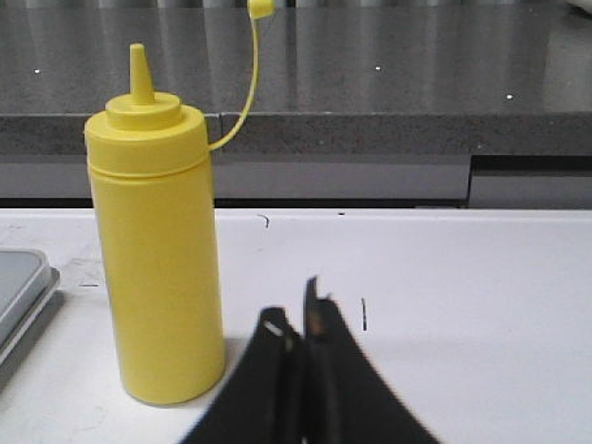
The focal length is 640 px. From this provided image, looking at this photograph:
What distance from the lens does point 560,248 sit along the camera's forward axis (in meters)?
0.53

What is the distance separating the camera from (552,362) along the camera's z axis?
40.5cm

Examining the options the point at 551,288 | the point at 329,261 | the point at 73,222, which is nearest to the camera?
the point at 551,288

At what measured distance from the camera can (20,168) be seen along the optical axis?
601 mm

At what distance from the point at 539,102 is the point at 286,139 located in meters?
0.23

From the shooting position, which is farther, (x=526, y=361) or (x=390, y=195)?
(x=390, y=195)

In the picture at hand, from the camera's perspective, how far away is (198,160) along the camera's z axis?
32.7 centimetres

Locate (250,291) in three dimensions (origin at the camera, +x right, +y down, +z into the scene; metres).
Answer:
(-0.034, 0.051, 0.483)

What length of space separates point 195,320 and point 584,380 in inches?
9.08

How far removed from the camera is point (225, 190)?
0.61 metres

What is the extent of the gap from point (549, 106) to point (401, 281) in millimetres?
216

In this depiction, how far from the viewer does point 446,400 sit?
378 mm

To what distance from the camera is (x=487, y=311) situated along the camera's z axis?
454mm

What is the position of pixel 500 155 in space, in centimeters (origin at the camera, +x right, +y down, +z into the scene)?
(18.4, -6.0, 57.8)

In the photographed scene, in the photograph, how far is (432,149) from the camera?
56.3 centimetres

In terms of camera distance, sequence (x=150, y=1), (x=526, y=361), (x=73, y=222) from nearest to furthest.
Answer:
1. (x=526, y=361)
2. (x=73, y=222)
3. (x=150, y=1)

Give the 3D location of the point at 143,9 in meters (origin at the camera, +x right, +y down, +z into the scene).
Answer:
(-0.266, -0.370, 1.096)

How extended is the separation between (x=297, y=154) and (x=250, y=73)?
0.527ft

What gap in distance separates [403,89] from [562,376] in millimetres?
321

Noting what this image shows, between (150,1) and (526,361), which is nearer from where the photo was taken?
(526,361)

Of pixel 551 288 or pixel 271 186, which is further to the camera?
pixel 271 186

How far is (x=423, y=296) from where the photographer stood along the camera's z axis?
1.549 feet

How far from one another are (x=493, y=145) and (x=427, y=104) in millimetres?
68
